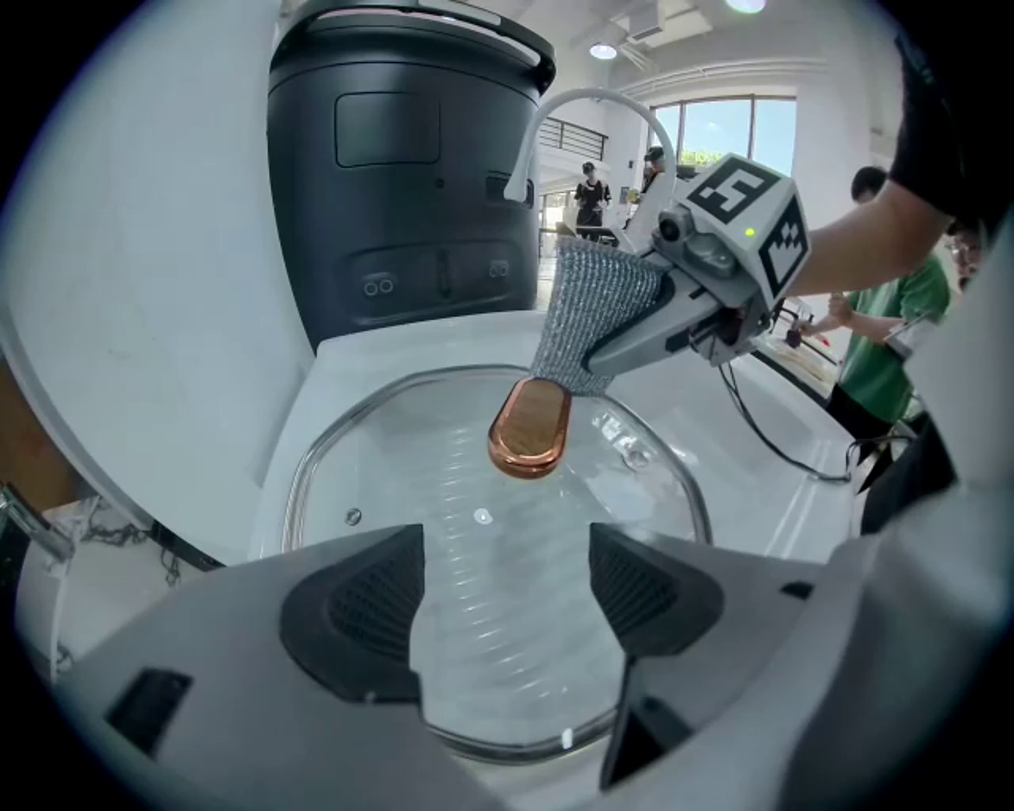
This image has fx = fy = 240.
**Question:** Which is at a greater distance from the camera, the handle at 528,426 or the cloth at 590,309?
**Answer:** The cloth

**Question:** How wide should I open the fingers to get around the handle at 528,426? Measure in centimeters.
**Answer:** 3.8 centimeters

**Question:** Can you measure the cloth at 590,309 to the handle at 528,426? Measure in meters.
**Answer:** 0.097 meters

